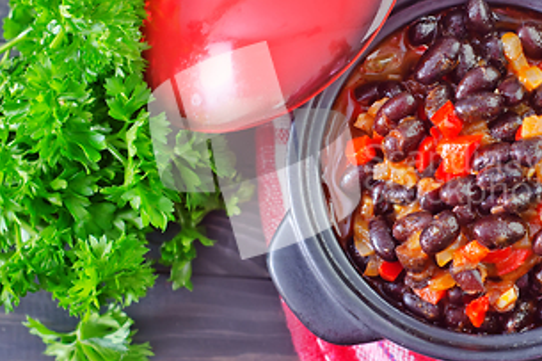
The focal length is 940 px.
Operator: how far apart the dark ceramic pot located at <375, 315> and the pot handle located at <310, 290>
Robot: 27 mm
Operator: For this image, determine the depth of the black bean stew.
Robot: 282 mm
Operator: The pot handle located at <310, 290> — depth?
Robot: 304 mm
Operator: In the actual world, the black bean located at <498, 230> is how far from the black bean stew located at <491, 169>?
Robot: 18 mm
